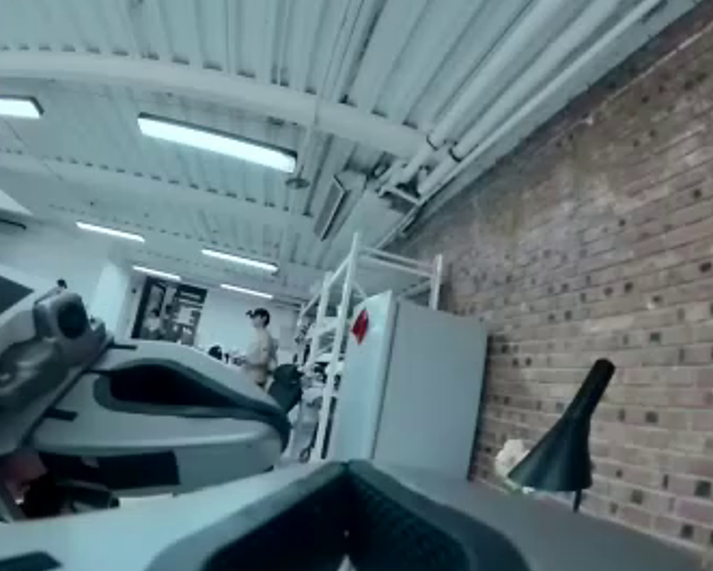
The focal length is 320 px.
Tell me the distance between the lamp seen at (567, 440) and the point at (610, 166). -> About 117.2cm.
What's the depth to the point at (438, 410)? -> About 138.8cm.
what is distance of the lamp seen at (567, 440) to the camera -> About 46.6cm.
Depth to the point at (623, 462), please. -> About 76.9cm.
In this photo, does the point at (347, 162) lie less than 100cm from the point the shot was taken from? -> Nope.
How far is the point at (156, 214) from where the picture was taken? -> About 443.6cm.
